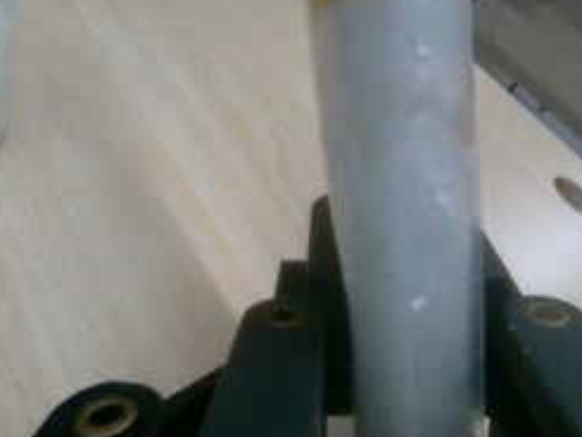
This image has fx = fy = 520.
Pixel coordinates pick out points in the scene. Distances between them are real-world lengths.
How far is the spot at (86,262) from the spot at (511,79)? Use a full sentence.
The direct distance between the spot at (86,262) and the spot at (511,79) works out to 72.6 inches.

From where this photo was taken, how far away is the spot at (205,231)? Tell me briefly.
The spot at (205,231) is at a depth of 8.9 inches.

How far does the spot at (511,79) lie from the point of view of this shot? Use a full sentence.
The estimated depth of the spot at (511,79) from the camera is 68.7 inches.

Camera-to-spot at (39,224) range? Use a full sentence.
The distance between the lens and the spot at (39,224) is 7.7 inches.

